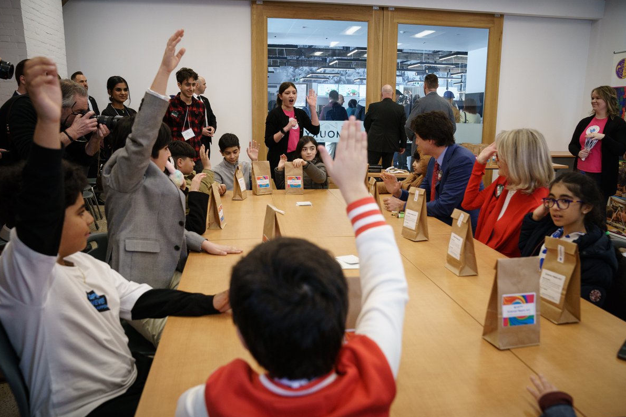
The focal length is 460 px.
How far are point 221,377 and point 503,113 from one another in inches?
292

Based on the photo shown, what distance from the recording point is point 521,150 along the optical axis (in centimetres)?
233

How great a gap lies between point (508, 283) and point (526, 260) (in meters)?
0.08

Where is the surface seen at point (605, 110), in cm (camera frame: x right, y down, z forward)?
(315, -106, 497)

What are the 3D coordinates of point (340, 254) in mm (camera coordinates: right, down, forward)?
(124, 206, 2055)

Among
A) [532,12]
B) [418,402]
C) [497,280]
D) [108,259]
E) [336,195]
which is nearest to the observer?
[418,402]

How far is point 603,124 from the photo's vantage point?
5011mm

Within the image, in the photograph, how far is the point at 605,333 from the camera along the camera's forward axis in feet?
4.45

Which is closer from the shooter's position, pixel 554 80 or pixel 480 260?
pixel 480 260

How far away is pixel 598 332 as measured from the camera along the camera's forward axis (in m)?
1.36

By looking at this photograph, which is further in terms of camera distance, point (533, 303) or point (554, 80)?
point (554, 80)

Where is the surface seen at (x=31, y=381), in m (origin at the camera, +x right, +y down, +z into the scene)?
(-0.68, 0.42, 1.11)

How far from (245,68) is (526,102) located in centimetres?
439

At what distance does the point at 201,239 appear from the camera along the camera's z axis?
2108mm

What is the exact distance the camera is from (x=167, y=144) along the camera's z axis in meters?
1.97

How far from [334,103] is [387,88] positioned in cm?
110

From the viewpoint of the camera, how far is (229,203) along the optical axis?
3.24 metres

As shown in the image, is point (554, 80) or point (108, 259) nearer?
point (108, 259)

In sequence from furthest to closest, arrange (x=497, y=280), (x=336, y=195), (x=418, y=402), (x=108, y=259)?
(x=336, y=195) > (x=108, y=259) > (x=497, y=280) > (x=418, y=402)

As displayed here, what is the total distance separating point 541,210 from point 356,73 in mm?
5151

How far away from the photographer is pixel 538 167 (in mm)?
2323

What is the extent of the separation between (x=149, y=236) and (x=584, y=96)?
7637 mm

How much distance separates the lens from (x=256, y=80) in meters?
6.36
